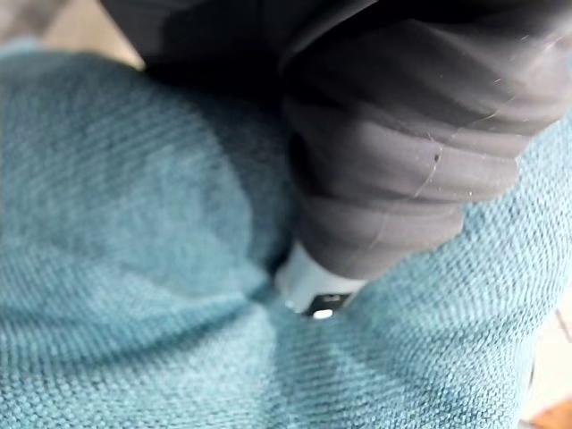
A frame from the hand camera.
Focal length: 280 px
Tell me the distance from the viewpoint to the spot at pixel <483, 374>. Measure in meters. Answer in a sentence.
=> The spot at pixel <483, 374> is at a depth of 0.083 meters.
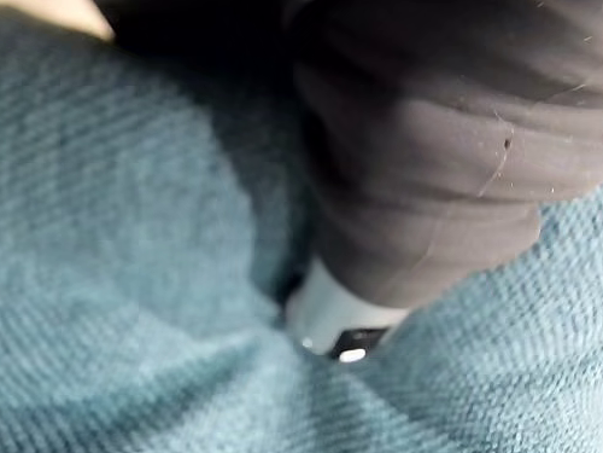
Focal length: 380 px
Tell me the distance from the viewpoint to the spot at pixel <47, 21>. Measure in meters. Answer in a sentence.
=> The spot at pixel <47, 21> is at a depth of 0.087 meters.
